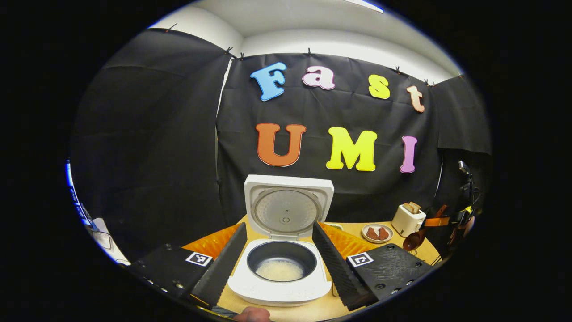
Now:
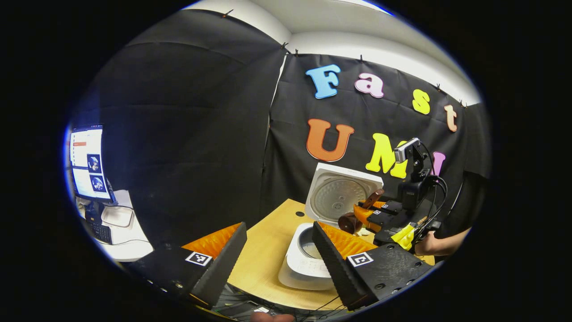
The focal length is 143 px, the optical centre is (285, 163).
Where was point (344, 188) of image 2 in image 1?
[285, 199]
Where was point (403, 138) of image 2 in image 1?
[364, 128]
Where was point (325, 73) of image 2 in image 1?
[270, 73]
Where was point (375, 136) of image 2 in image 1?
[331, 130]
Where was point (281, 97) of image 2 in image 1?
[227, 105]
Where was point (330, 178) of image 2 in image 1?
[264, 191]
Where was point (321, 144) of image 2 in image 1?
[273, 149]
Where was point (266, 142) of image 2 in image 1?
[216, 155]
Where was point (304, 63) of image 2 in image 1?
[249, 66]
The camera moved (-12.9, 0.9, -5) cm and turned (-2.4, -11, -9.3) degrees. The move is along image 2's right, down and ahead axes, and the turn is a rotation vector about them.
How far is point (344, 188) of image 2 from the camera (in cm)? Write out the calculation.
Match in image 1: (285, 199)
Lens distortion: too large to triangulate
Estimated depth ≈ 40.5 cm
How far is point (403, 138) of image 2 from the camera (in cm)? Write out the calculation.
Match in image 1: (364, 128)
Lens distortion: too large to triangulate
Estimated depth ≈ 72.6 cm
